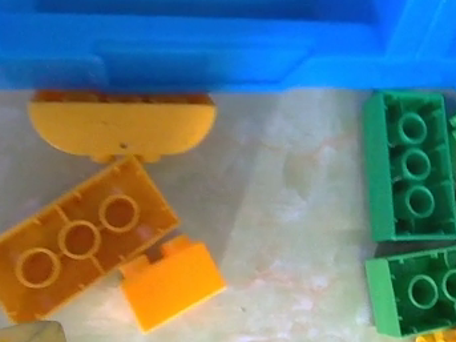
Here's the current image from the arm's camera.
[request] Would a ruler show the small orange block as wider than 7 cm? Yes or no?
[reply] no
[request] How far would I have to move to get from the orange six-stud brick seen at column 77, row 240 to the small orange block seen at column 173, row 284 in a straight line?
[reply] 3.8 cm
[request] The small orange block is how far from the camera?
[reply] 17.7 cm
